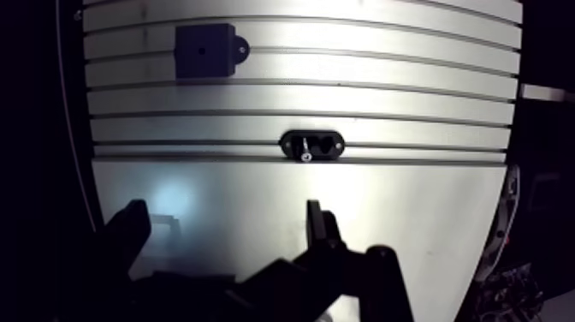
> How far is the point at (423, 103) from me, looking through this camera?
approx. 51.2 centimeters
> What's the distance from my viewpoint to the point at (201, 145)?
approx. 53.5 centimeters
> the depth at the point at (265, 107)?
approx. 51.3 centimeters
